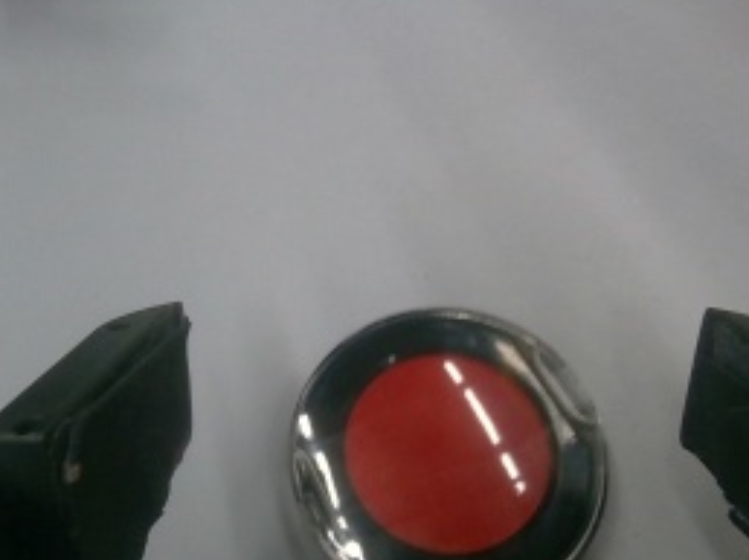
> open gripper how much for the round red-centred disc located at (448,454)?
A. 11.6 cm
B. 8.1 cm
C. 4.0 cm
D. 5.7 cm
C.
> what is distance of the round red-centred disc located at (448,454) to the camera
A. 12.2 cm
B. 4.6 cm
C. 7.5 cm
A.
